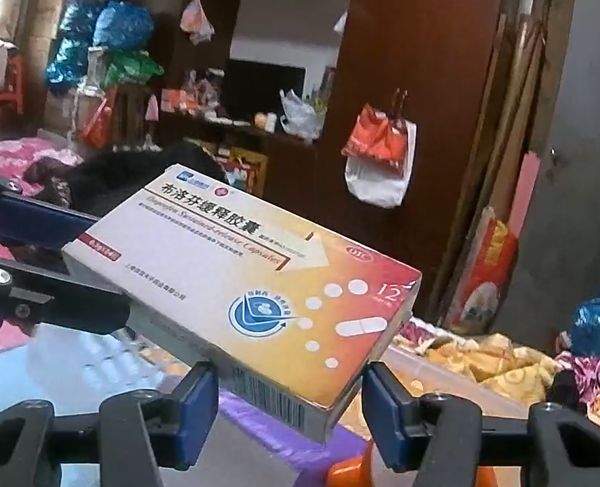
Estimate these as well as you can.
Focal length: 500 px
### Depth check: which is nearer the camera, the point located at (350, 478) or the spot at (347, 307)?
the spot at (347, 307)

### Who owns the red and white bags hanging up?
The photo can't show who owns those hanging bags.

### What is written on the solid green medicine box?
The medicine box isn't solid green but white, yellow, orange and red, and it reads "Ibuprofen Sustained-release Capsules" along with Chinese text.

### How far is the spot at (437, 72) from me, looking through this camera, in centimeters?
225 cm

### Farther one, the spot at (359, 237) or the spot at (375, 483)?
the spot at (359, 237)

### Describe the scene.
A black gripper holds a box of medicine up in a cluttered room. Behind it are a dark brown wooden panel with plastic bags hanging on it, a shelf of assorted items, and piles of colorful fabric. Something purple and something orange are partly visible below the box.

